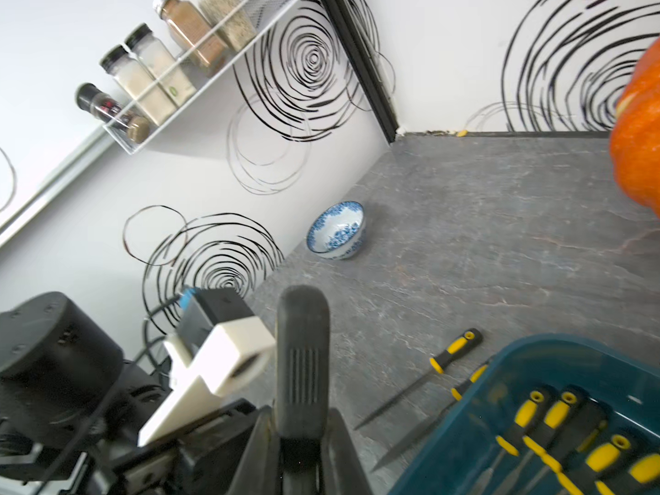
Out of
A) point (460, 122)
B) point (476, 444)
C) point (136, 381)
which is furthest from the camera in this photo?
point (460, 122)

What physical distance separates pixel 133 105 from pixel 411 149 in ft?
1.76

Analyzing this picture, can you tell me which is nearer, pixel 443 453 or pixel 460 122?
pixel 443 453

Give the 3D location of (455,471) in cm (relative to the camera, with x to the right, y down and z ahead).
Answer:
(10.7, 18.1, 27.6)

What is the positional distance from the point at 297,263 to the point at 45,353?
498mm

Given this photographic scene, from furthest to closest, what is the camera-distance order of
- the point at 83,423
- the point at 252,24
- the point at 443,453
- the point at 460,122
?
the point at 460,122 > the point at 252,24 > the point at 443,453 > the point at 83,423

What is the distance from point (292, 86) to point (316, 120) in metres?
0.09

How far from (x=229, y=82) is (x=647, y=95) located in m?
0.58

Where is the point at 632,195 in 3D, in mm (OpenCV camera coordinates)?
(276, -44, 313)

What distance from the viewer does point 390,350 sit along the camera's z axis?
405mm

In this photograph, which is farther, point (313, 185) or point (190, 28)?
point (313, 185)

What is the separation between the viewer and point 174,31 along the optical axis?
455 mm

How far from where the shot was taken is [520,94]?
21.20 inches

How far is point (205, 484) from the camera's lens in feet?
0.53

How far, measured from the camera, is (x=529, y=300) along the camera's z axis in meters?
0.36

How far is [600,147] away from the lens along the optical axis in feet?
1.46

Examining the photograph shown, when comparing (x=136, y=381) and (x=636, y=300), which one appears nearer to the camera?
(x=136, y=381)

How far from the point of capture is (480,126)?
62.4 cm

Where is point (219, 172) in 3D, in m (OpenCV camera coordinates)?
(-0.233, -0.147, 0.621)

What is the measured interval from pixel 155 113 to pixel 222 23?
166 millimetres

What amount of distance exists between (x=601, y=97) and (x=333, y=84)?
1.512 feet

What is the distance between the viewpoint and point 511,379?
0.29 meters

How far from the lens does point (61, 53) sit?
0.44m
